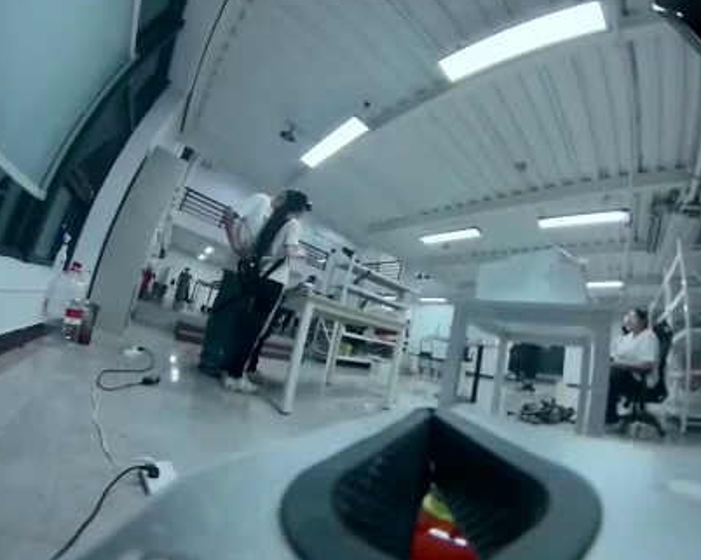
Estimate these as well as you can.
the point at x=358, y=187 vs the point at x=387, y=133, which is further away
Reply in plain English. The point at x=358, y=187 is the more distant one.
Q: distance between the point at x=232, y=450 and the point at x=358, y=187? Reply in plain English. Around 12.2 ft, point to point.
What's the camera depth reading for the point at x=232, y=450? Reply in plain English. About 3.0 ft.
What's the distance to the point at x=206, y=124 from the camera position? Reply in plain English. Somewhere near 11.0 ft.
The point at x=431, y=194 is how far from the camera? Reply in plain English. Close to 11.8 ft.
